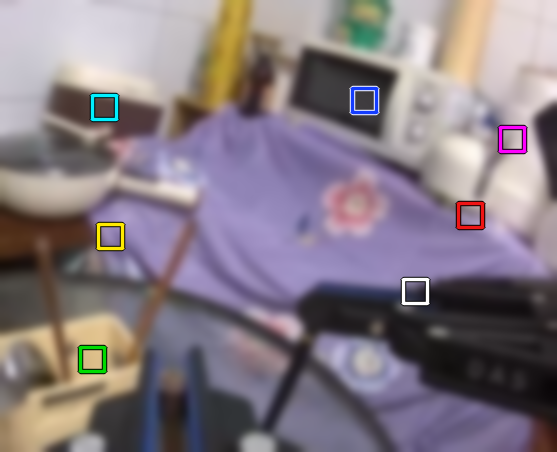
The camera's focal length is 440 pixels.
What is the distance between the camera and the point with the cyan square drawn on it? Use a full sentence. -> The camera is separated from the point with the cyan square drawn on it by 0.983 metres.
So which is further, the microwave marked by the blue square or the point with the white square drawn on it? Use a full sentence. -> Between the point with the white square drawn on it and the microwave marked by the blue square, the one that lies farther from the camera is the microwave marked by the blue square.
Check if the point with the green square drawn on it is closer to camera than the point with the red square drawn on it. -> Yes
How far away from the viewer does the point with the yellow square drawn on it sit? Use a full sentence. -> The depth of the point with the yellow square drawn on it is 0.879 metres.
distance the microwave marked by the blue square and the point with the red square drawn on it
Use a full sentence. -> The real-world distance between the microwave marked by the blue square and the point with the red square drawn on it is approximately 0.407 metres.
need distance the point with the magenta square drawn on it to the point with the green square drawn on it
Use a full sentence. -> Straight-line distance, the point with the magenta square drawn on it to the point with the green square drawn on it: 0.971 metres.
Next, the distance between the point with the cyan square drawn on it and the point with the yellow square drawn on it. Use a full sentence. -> The straight-line distance between the point with the cyan square drawn on it and the point with the yellow square drawn on it is 0.338 metres.
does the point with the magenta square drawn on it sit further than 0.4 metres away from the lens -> Yes
